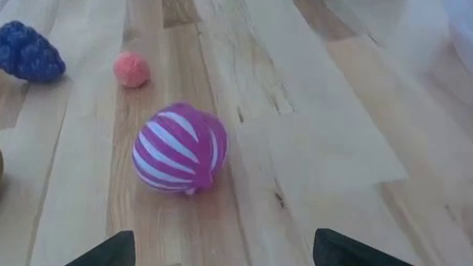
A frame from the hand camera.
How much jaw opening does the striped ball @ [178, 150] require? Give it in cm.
Roughly 4.7 cm.
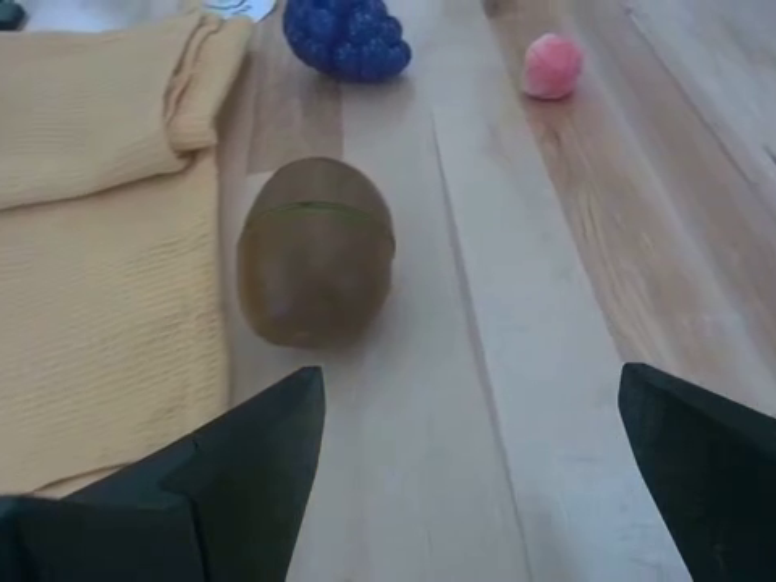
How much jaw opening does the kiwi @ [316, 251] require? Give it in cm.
Roughly 4.8 cm.
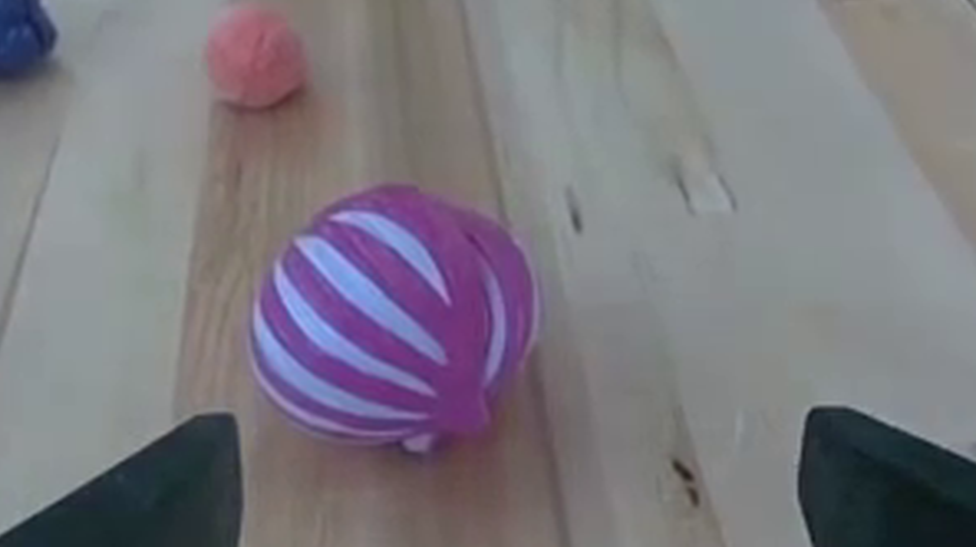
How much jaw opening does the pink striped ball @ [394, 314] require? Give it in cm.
Roughly 4.9 cm.
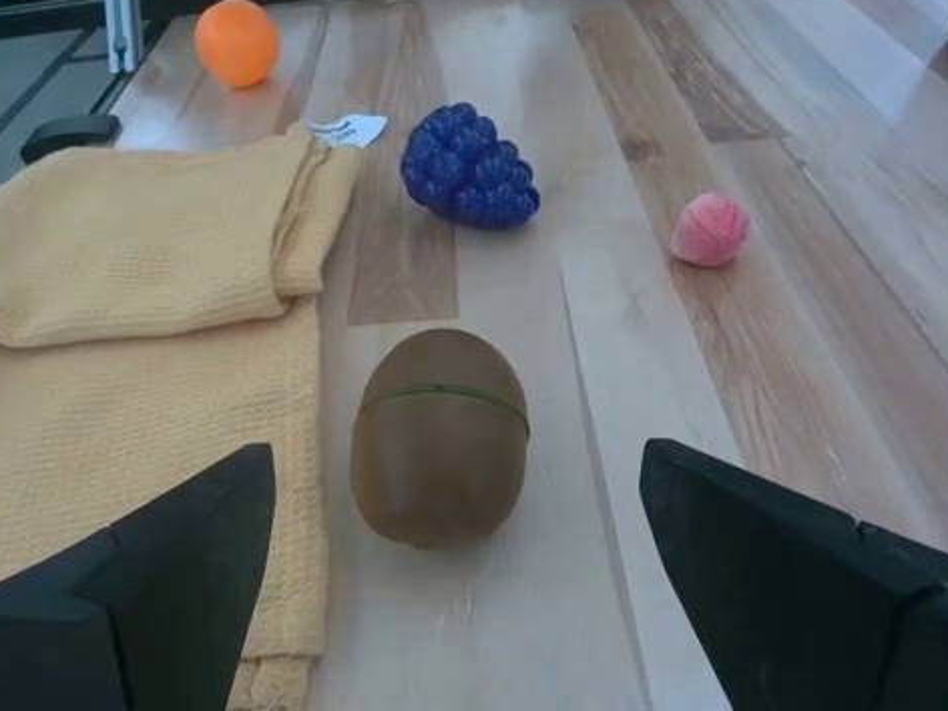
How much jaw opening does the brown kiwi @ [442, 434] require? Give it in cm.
Roughly 5.0 cm.
